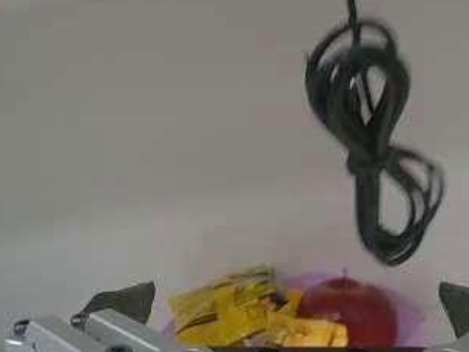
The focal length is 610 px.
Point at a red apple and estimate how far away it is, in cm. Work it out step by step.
Location: (346, 301)
Opposite edges: (314, 287), (395, 335)
Span in pixels = sqrt((395 - 314)^2 + (335 - 287)^2) = 94 px
Real span: about 6.7 cm
Depth = focal length * real span / span in pixels = 610 * 6.7 / 94 = 43.5 cm
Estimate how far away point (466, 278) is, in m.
0.546
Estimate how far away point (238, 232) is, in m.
0.541
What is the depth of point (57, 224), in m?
0.548
